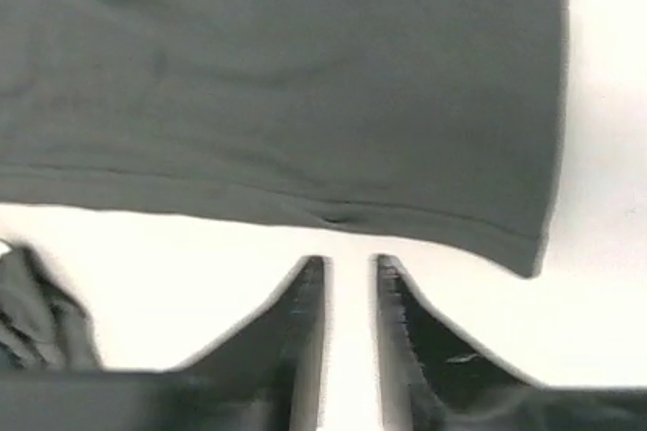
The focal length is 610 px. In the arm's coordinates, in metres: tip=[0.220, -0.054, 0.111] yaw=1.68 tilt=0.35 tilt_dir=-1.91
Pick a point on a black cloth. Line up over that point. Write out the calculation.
Black cloth: pixel (294, 22)
Spot straight below the gripper: (437, 73)
Error right in the image ≈ -0.053 m
Error up in the image ≈ 0.013 m
Image right, in the arm's axes = (cos(yaw), sin(yaw)) = (cos(1.68), sin(1.68)) = (-0.109, 0.994)
Image up, in the arm's axes = (-sin(yaw), cos(yaw)) = (-0.994, -0.109)
Move = error right × image right + error up × image up = -0.053 × (-0.109, 0.994) + 0.013 × (-0.994, -0.109) = (-0.007, -0.054) m
Goal = tip + move = (0.220, -0.054) + (-0.007, -0.054) = (0.213, -0.108) m
Distance to move = √((-0.007)² + (-0.054)²) = 0.054 m
Lined up already (within 0.02 m)? 0.054 ≥ 0.02, so no
